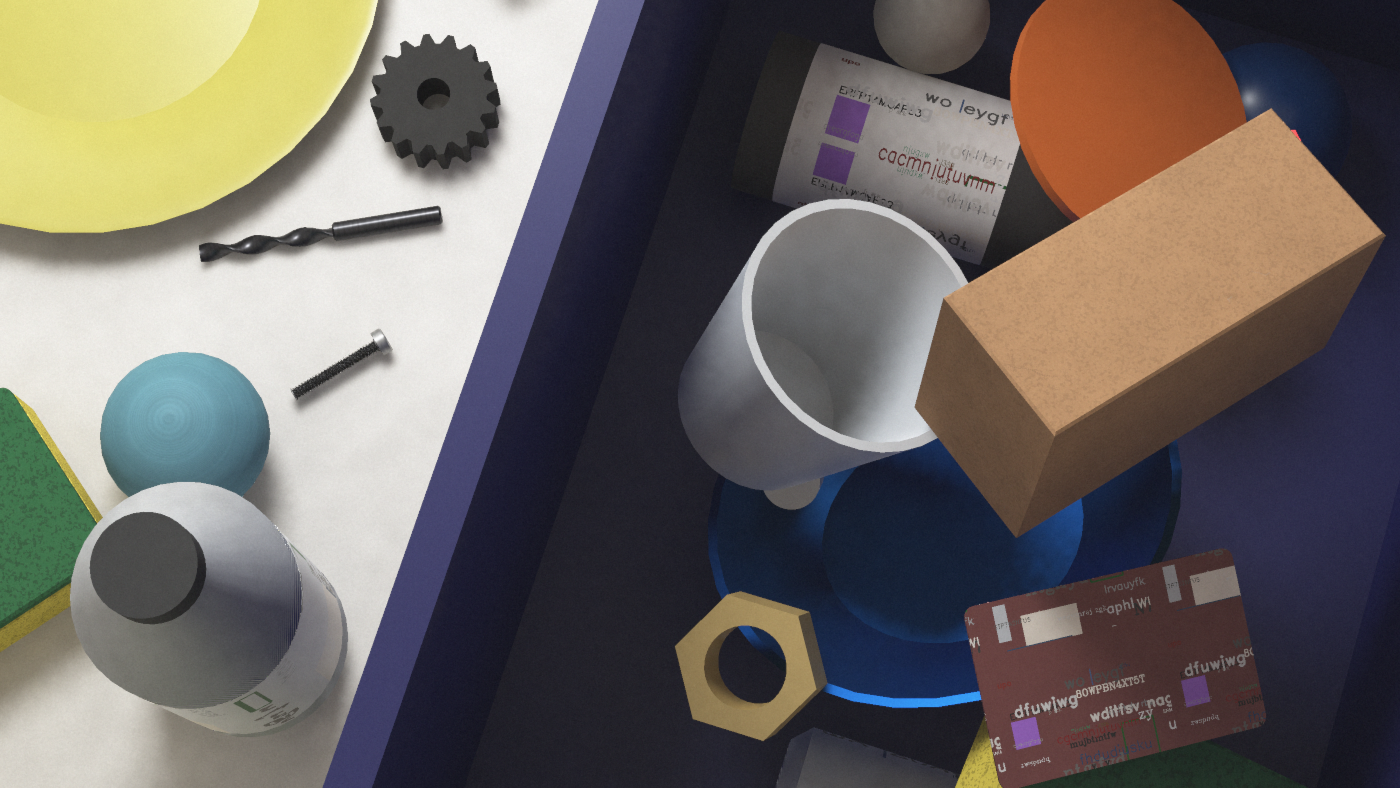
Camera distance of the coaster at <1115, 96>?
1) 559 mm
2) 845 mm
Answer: 2)
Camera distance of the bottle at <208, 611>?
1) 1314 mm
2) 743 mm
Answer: 2)
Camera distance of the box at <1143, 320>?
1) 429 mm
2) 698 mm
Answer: 2)
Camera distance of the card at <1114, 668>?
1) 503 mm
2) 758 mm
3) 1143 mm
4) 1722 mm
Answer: 2)
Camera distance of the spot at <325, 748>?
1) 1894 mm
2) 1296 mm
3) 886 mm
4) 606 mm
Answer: 3)
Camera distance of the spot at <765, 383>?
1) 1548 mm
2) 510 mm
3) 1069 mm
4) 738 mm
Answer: 4)
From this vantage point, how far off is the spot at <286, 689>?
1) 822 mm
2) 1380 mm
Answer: 1)
